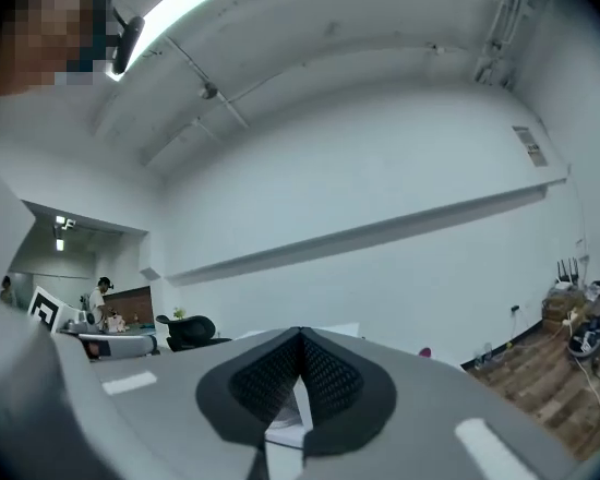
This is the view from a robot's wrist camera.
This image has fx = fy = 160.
Of pixel (362,284) and pixel (284,199), nearest the camera position is pixel (362,284).
Straight-line distance, pixel (362,284) to pixel (387,242): 0.40 meters.
By my estimate, pixel (328,267) is 1.37 meters from the camera.
Pixel (368,249) lies at roughly 1.29 meters from the camera.
